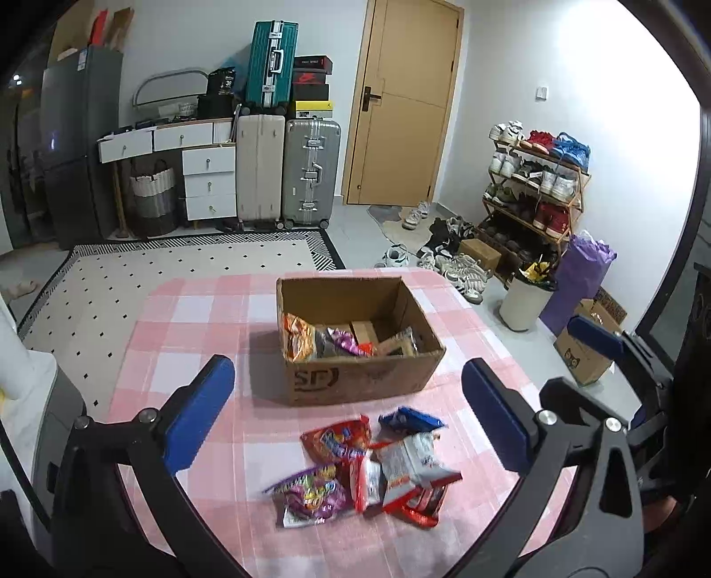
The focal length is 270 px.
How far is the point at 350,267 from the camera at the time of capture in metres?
1.902

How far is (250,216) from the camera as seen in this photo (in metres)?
2.040

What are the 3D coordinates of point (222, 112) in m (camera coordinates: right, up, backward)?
(-0.920, 1.234, -1.603)

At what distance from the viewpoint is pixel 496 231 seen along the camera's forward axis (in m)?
2.009

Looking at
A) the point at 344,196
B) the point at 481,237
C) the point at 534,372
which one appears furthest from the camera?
the point at 344,196

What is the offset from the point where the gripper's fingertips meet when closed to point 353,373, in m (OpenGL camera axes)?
(0.009, -0.104, -0.257)

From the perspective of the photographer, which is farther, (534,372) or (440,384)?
(534,372)

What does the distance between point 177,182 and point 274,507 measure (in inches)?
90.49

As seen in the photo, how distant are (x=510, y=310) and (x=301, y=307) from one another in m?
1.513

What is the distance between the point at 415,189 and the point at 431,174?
0.272 m

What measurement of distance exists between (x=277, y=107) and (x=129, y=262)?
5.178ft

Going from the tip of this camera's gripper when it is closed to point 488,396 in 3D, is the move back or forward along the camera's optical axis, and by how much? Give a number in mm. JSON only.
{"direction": "back", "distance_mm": 47}

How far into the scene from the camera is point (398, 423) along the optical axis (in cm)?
37.0

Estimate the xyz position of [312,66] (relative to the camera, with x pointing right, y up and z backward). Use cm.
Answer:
(-26.9, 167.4, -165.8)

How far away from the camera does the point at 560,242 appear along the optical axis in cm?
148.7

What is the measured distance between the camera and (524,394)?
469 millimetres

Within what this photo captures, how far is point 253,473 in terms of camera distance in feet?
1.007

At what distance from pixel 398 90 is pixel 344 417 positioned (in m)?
2.824

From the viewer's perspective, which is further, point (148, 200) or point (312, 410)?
point (148, 200)

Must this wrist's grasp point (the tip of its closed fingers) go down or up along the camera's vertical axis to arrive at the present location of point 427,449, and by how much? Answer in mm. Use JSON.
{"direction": "down", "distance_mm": 187}

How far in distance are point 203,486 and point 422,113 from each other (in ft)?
10.252

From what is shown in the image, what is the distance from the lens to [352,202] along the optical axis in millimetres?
2851

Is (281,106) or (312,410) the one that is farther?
(281,106)

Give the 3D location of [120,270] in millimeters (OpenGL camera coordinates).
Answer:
(-1602, 64, -1445)

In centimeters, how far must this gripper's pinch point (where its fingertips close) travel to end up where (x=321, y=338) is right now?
32.8

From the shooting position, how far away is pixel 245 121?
1606 mm

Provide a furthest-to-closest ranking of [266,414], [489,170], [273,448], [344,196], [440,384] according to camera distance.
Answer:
[344,196] → [489,170] → [440,384] → [266,414] → [273,448]
